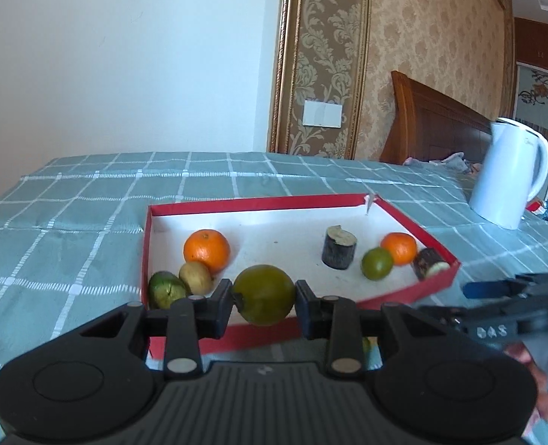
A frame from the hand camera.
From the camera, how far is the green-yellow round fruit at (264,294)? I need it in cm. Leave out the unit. 13.2
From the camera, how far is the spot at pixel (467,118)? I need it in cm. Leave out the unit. 147.7
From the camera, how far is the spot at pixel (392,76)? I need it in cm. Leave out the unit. 108.4
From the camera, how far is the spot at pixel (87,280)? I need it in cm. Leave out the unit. 22.2
